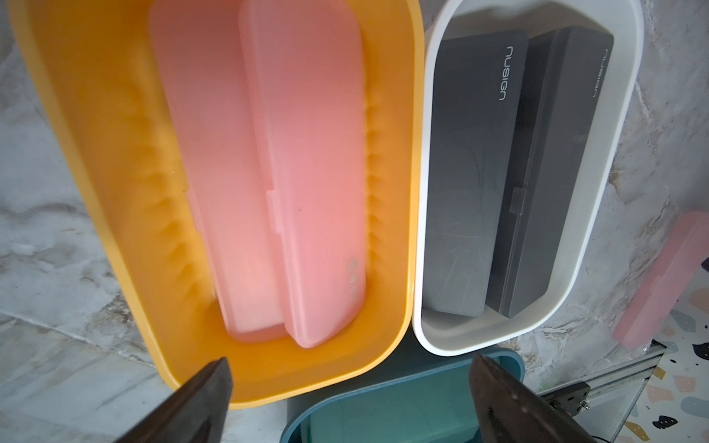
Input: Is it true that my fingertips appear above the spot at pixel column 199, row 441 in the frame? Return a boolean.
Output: True
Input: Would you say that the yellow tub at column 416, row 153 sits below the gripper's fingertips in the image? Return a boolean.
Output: False
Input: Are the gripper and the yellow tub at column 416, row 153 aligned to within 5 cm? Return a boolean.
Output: False
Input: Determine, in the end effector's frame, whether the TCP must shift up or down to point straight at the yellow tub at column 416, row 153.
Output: Up
